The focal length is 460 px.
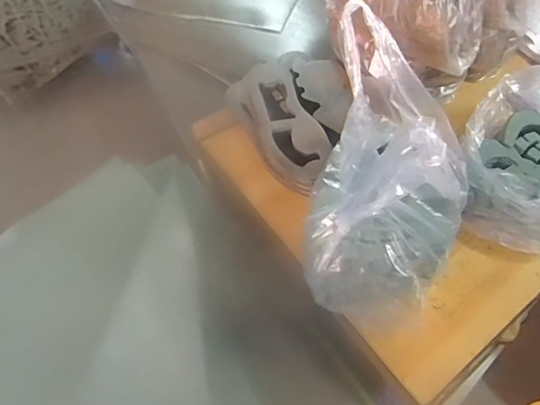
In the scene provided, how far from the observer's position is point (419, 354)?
63.5 centimetres

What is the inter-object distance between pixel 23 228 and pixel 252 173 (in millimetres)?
551

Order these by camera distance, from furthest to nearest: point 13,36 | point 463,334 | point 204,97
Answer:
point 13,36
point 204,97
point 463,334

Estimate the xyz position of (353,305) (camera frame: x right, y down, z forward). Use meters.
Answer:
(0.127, 0.152, 0.674)

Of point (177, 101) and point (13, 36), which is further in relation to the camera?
point (13, 36)

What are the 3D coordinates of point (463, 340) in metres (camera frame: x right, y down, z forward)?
(0.302, 0.215, 0.681)

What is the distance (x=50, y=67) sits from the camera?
6.880ft

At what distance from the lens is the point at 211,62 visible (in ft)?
5.211

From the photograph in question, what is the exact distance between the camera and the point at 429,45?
79.9 centimetres

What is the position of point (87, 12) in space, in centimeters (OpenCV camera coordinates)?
(-74.9, -81.0, 212.6)

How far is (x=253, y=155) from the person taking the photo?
2.784 feet

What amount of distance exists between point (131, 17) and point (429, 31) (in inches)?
48.08

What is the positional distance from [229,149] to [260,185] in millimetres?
90

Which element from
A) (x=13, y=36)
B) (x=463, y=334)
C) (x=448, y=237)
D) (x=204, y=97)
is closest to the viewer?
(x=448, y=237)

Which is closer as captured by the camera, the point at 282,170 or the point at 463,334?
the point at 463,334

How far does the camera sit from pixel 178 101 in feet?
5.193

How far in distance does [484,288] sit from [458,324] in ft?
0.260

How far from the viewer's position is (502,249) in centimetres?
72.8

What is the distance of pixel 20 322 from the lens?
42.92 inches

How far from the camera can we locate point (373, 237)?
0.607 metres

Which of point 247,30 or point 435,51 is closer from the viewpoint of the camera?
point 435,51

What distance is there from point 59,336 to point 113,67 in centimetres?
142.5

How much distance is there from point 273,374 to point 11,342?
1.932ft
